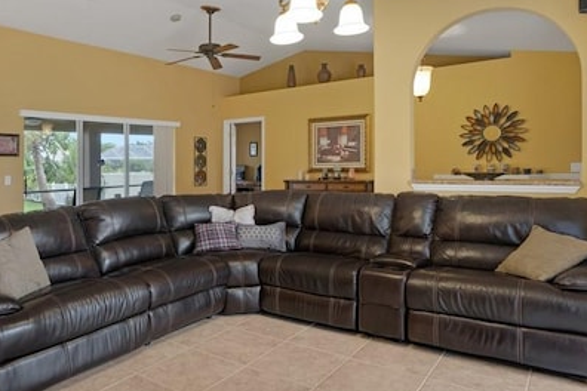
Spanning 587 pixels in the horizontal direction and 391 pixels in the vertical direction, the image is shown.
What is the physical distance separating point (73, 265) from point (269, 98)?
519 cm

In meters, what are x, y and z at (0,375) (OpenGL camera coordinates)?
(-1.55, -0.95, -2.37)

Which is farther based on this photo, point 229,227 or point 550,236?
point 229,227

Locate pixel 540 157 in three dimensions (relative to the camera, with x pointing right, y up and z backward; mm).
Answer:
(3070, 509, -6493)

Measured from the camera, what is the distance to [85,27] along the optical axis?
5481mm

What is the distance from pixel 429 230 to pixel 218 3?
3.44m

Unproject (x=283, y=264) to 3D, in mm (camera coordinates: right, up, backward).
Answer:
(-103, -576, -4090)

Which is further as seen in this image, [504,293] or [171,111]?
[171,111]

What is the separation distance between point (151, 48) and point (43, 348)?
502cm

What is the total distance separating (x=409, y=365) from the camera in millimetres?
3337

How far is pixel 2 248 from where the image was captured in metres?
2.84

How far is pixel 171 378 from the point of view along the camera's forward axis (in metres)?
2.93

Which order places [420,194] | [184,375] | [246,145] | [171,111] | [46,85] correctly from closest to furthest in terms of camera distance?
[184,375] → [420,194] → [46,85] → [171,111] → [246,145]

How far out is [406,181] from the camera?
474cm

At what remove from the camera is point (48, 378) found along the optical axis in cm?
261

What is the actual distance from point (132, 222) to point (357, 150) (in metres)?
4.15

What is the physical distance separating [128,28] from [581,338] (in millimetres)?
5556

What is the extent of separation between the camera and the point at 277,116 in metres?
7.85

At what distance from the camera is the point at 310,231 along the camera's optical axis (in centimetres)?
458

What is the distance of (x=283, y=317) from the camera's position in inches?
163

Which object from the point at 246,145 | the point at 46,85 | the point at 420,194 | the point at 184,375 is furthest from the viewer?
the point at 246,145

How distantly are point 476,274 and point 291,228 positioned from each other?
171 centimetres
